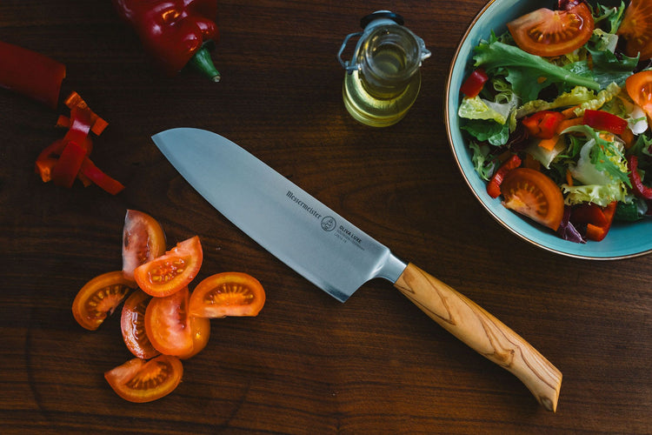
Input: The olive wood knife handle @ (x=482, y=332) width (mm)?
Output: 24mm
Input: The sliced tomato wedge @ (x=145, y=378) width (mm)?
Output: 28mm
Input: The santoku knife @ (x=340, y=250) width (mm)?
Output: 46mm
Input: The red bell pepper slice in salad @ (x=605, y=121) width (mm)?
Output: 10mm
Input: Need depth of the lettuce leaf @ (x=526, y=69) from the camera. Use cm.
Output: 37.5cm
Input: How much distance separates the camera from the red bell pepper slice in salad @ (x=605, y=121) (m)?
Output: 0.364m
